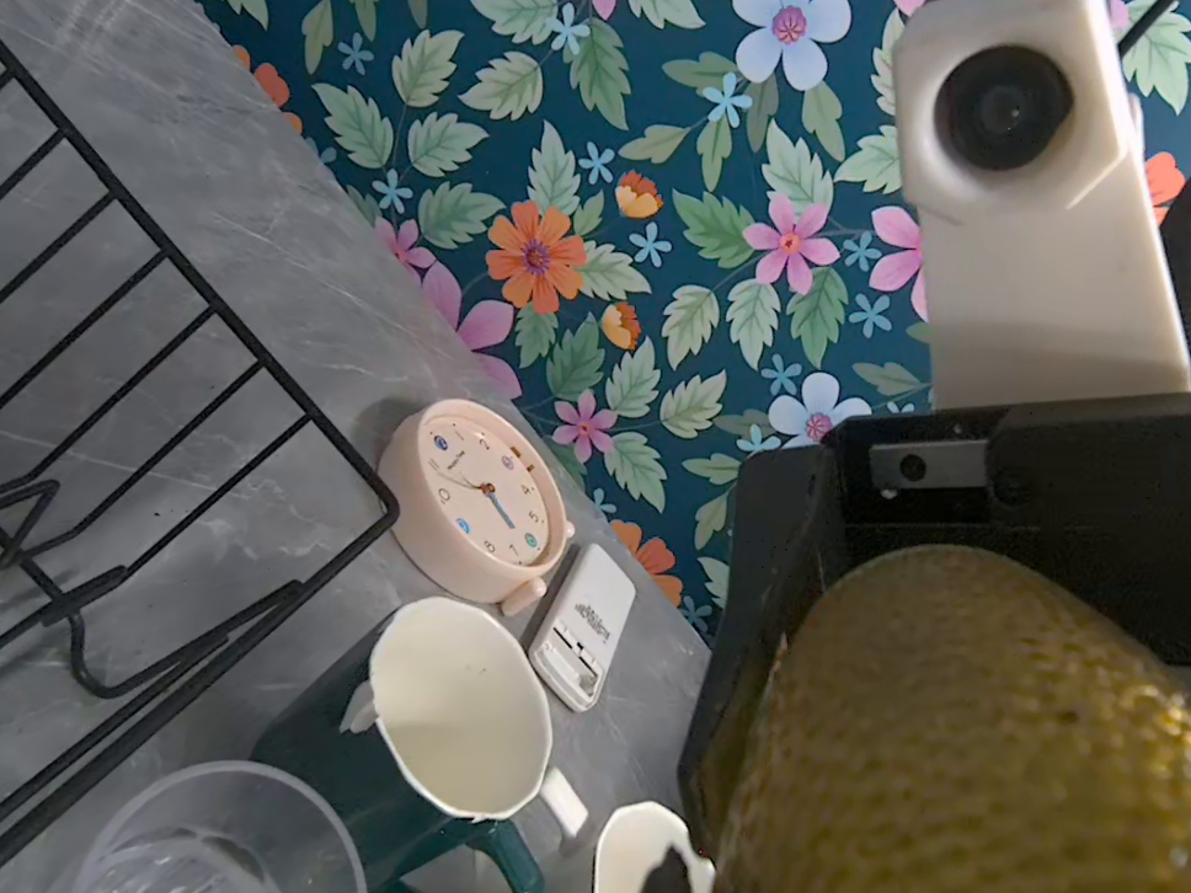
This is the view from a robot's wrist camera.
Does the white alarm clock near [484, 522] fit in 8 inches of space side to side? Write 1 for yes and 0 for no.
1

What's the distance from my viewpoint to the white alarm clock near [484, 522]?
518 millimeters

